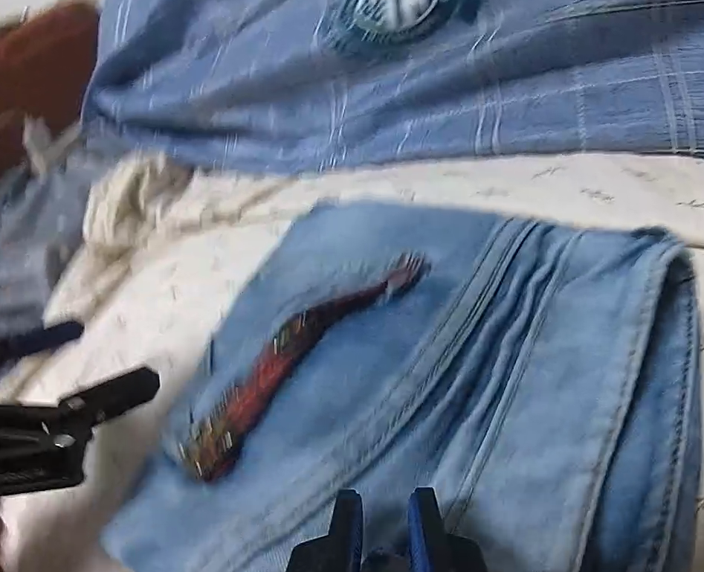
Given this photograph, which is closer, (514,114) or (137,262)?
(514,114)

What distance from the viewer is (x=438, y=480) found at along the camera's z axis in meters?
0.129

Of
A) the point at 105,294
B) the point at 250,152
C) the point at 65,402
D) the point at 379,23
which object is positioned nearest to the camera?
the point at 65,402

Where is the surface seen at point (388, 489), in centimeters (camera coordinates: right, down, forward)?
(1.1, 6.2, 12.9)

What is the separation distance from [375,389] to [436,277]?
5.0 centimetres

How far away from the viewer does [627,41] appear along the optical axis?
0.910 ft

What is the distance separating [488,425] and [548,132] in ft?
0.897

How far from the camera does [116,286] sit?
45.0cm

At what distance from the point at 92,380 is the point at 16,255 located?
27.9 centimetres

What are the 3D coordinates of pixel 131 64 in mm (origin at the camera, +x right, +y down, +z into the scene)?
(-315, -337, 554)

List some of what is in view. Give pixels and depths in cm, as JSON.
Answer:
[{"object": "folded jeans", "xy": [447, 378], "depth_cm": 14.8}]

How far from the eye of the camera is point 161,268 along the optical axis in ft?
1.431

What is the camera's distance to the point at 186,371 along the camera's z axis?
0.278 metres

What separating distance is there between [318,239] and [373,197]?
14.8cm

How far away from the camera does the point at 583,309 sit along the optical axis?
0.142m

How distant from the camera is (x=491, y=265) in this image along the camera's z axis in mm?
166

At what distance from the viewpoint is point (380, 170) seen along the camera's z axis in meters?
0.402

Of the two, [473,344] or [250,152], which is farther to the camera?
[250,152]
